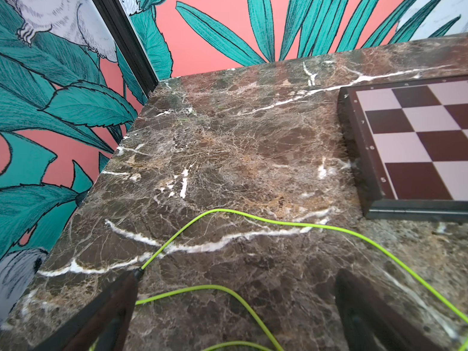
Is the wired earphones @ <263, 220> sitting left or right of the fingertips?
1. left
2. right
2.
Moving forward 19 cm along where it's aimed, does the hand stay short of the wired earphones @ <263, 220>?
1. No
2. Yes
1.
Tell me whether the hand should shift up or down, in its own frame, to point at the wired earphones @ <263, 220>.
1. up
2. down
2.
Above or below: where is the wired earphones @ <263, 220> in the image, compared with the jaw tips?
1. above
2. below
1.
